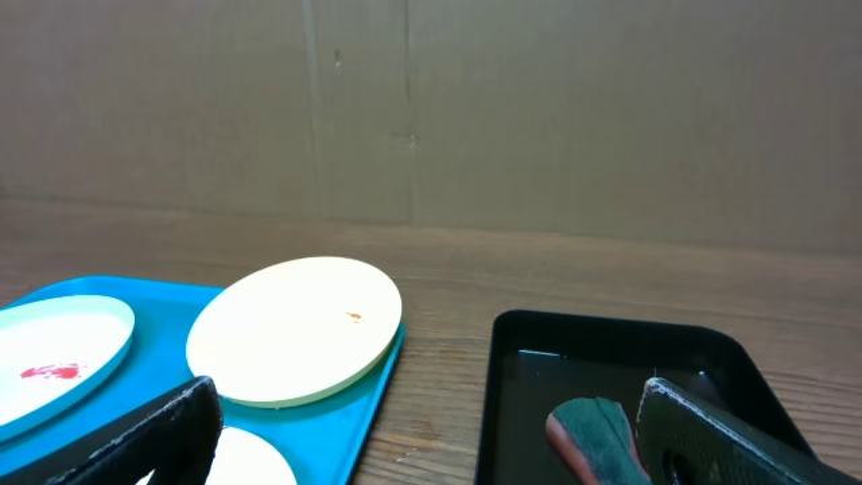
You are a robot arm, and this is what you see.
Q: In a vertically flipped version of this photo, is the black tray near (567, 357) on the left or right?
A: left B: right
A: B
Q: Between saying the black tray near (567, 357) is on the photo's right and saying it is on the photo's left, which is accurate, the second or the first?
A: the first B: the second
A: A
